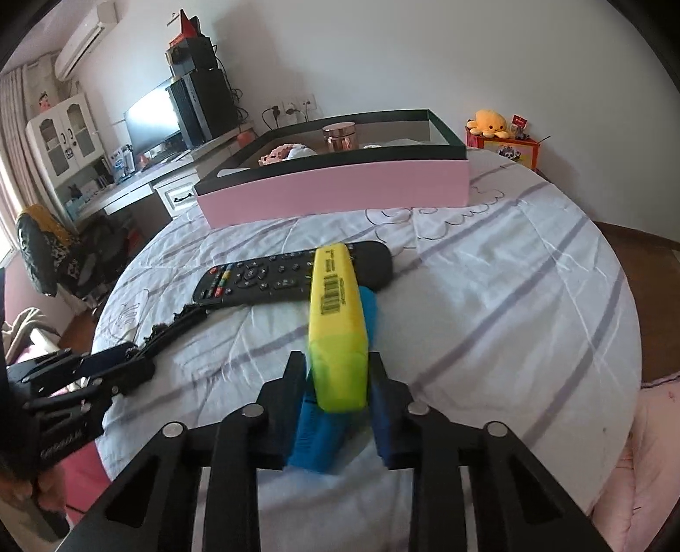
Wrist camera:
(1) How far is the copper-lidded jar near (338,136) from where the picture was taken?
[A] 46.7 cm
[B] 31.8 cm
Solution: B
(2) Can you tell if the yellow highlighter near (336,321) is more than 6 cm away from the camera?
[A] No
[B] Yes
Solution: B
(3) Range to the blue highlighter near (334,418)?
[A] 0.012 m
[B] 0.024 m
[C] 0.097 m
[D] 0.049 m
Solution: C
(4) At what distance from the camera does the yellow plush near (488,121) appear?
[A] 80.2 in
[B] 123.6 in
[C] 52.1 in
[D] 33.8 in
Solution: D
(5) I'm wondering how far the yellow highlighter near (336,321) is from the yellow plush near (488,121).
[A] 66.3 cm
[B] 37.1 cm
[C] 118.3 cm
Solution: C
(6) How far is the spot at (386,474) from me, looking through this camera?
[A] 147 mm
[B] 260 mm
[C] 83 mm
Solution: C
